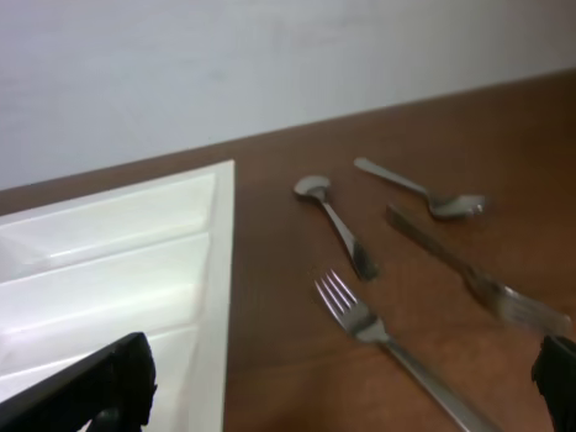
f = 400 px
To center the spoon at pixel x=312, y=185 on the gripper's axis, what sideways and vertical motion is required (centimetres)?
Left by 3.7 centimetres, down by 9.3 centimetres.

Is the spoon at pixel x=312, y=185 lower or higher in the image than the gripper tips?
Higher.

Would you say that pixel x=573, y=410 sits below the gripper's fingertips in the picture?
Yes.

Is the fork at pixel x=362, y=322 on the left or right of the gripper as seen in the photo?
Right.

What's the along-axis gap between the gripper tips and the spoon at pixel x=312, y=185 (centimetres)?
35.0 centimetres.

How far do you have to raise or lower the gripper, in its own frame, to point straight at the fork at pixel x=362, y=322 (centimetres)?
Down by 13.1 centimetres.

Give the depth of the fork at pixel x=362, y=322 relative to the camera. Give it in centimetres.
29.9 centimetres.

